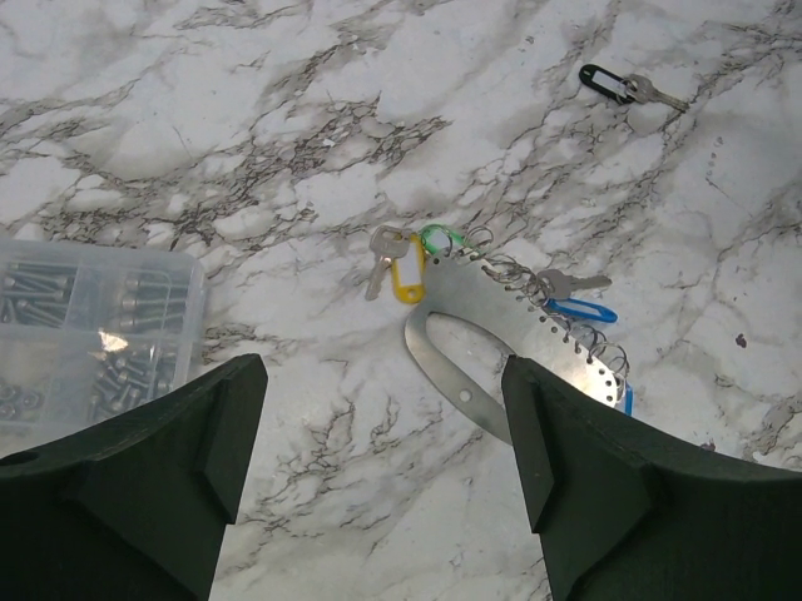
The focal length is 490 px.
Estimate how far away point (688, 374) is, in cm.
32.7
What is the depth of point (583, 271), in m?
0.341
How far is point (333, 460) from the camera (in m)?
0.297
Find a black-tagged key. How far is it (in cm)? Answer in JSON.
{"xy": [597, 78], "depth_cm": 38.0}
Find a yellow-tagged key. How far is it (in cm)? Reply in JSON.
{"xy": [407, 268], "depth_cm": 33.1}
